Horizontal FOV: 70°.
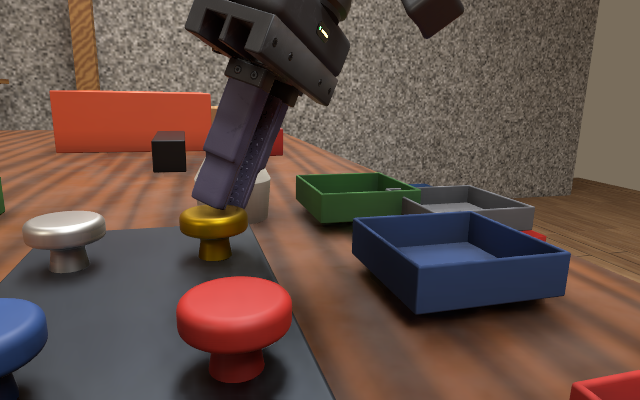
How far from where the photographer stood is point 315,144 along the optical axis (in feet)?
11.613

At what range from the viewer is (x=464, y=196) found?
49.3cm

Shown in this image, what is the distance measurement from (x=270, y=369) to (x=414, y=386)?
7.4 centimetres

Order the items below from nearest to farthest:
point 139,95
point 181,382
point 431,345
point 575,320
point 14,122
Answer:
point 181,382 < point 431,345 < point 575,320 < point 139,95 < point 14,122

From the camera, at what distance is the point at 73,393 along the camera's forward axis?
149mm

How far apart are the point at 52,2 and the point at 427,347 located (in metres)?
3.404

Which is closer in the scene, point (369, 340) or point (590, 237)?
point (369, 340)

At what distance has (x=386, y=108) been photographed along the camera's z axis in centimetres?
363.8

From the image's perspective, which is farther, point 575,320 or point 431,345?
point 575,320

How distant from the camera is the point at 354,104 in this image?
3.555m

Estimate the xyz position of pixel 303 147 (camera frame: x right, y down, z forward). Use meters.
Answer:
(-0.039, -0.124, 1.074)

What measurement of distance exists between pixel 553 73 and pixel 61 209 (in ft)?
14.332

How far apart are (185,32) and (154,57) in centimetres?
27.1

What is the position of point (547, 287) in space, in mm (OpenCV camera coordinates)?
(133, 51, 267)

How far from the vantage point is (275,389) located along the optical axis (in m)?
0.154

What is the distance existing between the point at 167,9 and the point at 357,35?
1363 mm

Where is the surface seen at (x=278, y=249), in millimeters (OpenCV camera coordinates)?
(-34, 41, 374)

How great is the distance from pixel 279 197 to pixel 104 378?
1.335 feet

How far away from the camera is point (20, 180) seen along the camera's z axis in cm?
62.8

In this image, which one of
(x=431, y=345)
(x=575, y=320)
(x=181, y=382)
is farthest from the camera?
(x=575, y=320)

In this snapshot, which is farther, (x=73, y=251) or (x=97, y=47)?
(x=97, y=47)

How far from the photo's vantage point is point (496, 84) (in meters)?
3.868

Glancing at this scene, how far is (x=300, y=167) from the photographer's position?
78.6 centimetres
